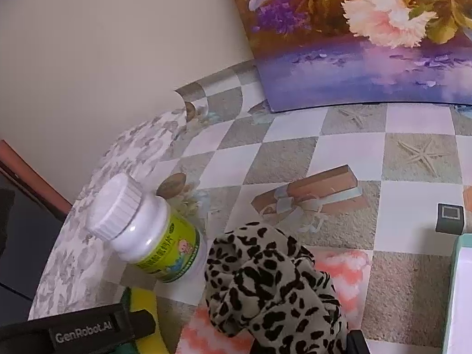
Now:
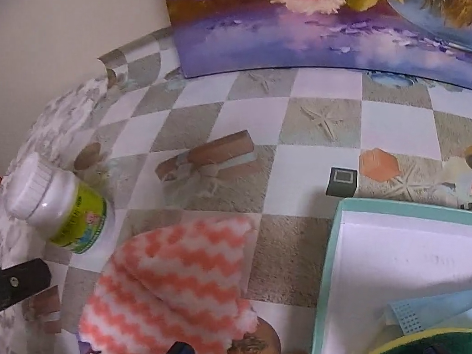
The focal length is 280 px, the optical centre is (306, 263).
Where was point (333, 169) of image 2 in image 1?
[440, 205]
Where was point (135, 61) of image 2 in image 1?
[215, 95]
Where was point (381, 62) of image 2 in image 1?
[465, 95]
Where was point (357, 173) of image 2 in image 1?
[463, 209]
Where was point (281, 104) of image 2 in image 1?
[378, 139]
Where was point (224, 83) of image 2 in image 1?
[314, 118]
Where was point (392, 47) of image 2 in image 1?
out of view
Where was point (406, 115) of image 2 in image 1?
out of view
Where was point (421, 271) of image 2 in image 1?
out of view
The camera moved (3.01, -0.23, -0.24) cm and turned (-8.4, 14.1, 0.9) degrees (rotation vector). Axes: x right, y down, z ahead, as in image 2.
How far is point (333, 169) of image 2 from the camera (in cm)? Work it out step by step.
Match in image 1: (440, 205)
Lens distortion: too large to triangulate
Depth by eye ~ 19.9 cm
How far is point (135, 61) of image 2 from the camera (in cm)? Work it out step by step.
Match in image 1: (215, 95)
Lens distortion: too large to triangulate
Depth by eye ~ 26.8 cm
